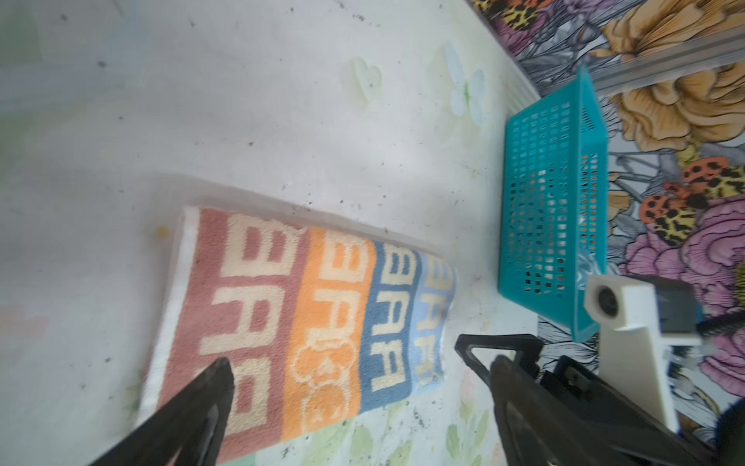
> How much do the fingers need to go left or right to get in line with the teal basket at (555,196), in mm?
268 right
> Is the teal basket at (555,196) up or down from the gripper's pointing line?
down
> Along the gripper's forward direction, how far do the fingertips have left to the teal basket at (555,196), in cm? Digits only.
27.2
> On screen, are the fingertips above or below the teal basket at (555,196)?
below
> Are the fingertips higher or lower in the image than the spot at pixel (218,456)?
higher
